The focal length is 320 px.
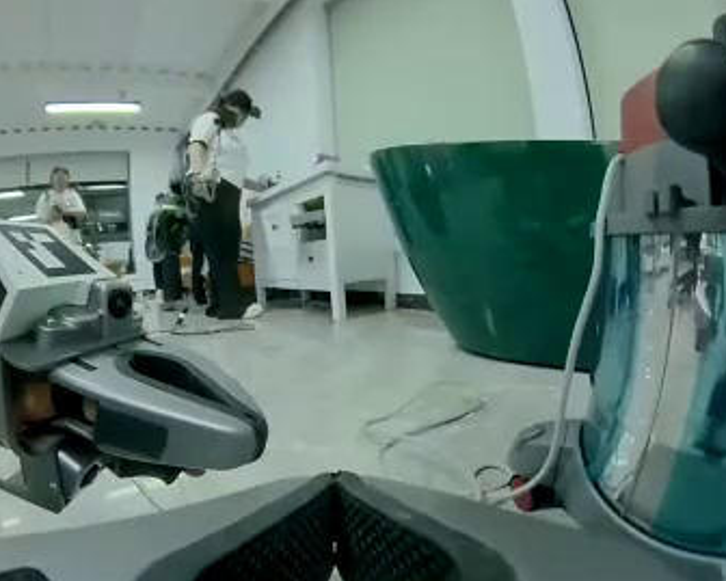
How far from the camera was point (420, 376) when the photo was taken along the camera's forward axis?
2.648 feet

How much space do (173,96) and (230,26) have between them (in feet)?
5.083

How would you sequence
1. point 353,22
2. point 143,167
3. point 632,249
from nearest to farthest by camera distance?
1. point 632,249
2. point 353,22
3. point 143,167

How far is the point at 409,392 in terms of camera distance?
71.6 cm

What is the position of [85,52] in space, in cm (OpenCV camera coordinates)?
(-296.1, -269.5, 245.4)

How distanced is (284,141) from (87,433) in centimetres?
303.1

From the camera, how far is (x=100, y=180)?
4.331m

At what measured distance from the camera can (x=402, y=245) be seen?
1.056m

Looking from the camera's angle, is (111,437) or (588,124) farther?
(588,124)

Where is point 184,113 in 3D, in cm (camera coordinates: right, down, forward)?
(-271.3, -280.9, 436.7)

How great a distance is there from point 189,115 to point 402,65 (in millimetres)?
4212

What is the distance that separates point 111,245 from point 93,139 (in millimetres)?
1807

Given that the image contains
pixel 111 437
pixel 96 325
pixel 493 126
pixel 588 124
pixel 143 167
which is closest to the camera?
pixel 111 437

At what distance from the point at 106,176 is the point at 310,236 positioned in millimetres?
4981

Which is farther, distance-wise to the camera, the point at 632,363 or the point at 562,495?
the point at 562,495

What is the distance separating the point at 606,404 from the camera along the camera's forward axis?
0.241 m

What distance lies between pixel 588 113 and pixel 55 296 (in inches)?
68.29

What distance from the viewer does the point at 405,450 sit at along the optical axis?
47.8 cm

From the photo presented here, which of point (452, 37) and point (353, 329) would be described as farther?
point (452, 37)

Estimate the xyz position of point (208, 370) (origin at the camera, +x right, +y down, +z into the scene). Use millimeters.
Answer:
(-93, 48, 180)

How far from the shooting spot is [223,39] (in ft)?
9.825

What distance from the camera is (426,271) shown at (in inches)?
38.30

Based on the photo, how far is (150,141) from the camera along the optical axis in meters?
4.714
